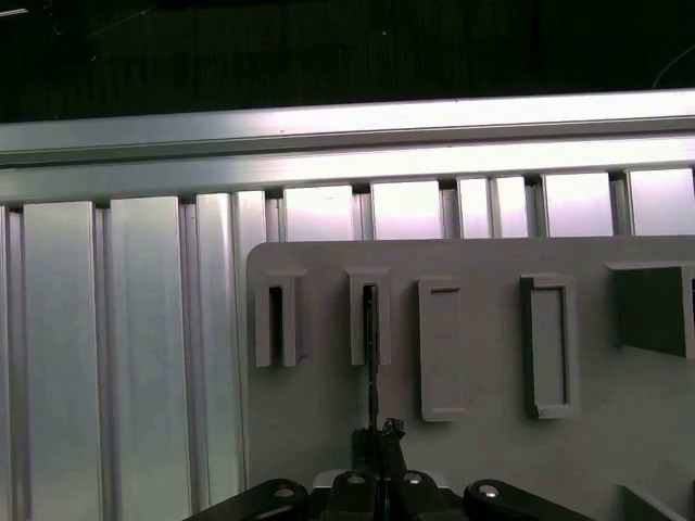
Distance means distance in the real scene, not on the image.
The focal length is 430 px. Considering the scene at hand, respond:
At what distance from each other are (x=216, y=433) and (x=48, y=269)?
0.347 ft

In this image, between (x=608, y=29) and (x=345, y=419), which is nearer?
(x=345, y=419)

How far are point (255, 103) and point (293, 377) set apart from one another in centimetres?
95.2

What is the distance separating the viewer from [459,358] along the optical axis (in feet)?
0.586

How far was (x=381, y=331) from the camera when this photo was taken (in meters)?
0.176

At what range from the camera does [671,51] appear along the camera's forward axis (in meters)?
1.049

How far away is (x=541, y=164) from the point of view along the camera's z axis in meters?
0.197

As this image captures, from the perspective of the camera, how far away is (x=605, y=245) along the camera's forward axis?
0.190 metres

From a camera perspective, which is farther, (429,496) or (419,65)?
(419,65)

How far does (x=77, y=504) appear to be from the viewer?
0.618 ft

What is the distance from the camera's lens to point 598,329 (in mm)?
188

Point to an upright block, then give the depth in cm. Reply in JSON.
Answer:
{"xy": [357, 327], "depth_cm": 17.4}

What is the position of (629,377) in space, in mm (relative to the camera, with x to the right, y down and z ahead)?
(125, 49, 187)

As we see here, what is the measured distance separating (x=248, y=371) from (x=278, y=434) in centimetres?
3.0

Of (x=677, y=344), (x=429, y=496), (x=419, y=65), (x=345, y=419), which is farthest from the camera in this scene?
(x=419, y=65)

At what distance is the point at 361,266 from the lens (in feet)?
0.613

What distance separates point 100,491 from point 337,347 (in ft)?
0.404

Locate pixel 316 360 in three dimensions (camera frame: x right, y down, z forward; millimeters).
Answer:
(-13, 41, 186)
